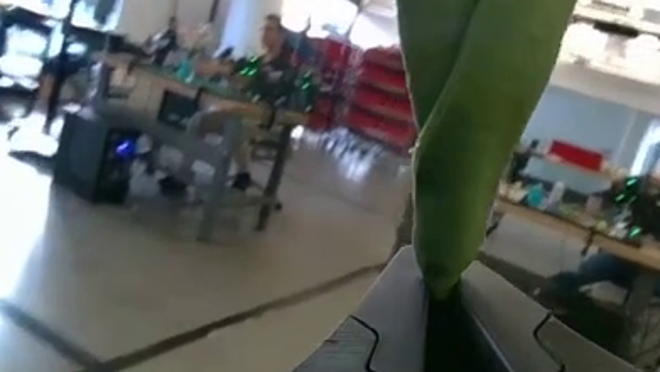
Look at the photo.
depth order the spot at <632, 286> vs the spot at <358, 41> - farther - the spot at <358, 41>
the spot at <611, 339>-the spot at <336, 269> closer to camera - the spot at <611, 339>
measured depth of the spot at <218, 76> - 3.50 m
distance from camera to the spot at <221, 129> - 3.43 m
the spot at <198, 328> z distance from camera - 2.31 m
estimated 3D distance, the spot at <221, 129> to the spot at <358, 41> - 2.19 m
